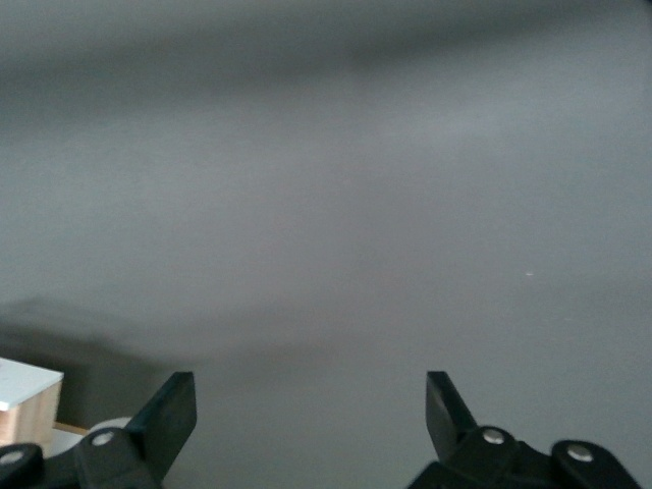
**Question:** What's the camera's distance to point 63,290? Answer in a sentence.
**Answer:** The camera is 60.3 centimeters from point 63,290.

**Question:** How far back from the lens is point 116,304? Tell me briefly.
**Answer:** Somewhere near 60.0 centimeters.

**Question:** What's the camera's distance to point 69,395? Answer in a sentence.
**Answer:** I'd estimate 63.2 centimeters.

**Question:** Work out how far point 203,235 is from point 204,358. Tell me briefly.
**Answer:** 19.0 centimeters or so.

